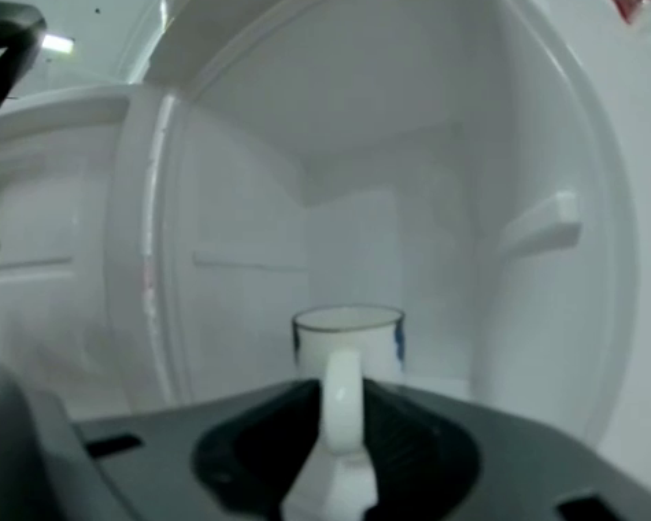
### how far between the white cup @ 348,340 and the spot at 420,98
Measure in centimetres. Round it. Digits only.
22

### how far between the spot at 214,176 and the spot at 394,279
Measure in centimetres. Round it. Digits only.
21

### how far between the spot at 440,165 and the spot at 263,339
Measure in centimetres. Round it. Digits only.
27

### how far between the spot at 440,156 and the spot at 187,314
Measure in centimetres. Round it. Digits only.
29

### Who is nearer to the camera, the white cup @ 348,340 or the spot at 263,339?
white cup @ 348,340

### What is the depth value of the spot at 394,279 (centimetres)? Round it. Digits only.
22

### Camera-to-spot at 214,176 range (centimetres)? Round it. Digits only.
18

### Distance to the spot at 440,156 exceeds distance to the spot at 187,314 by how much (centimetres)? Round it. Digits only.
4

